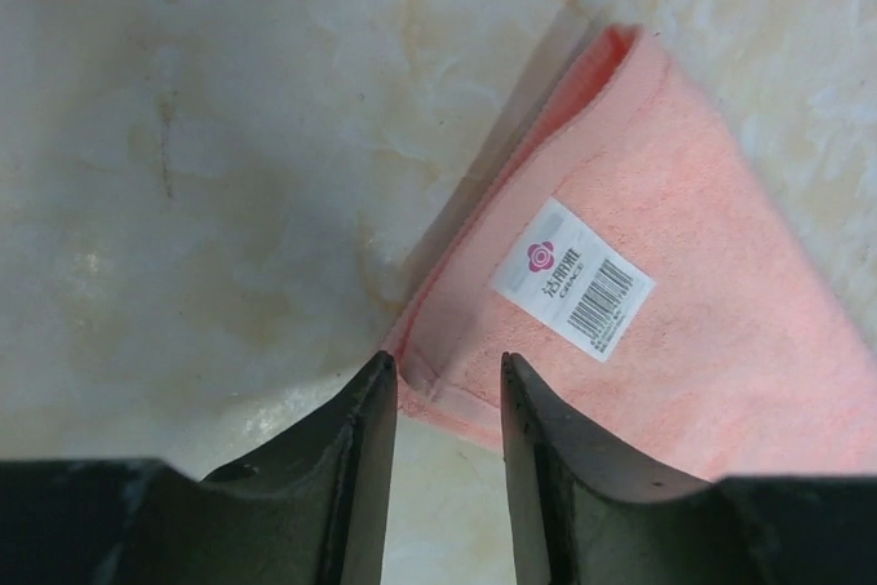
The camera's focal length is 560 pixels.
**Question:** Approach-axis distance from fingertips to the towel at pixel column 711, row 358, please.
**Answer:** Around 3.9 cm

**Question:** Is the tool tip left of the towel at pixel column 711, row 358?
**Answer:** Yes

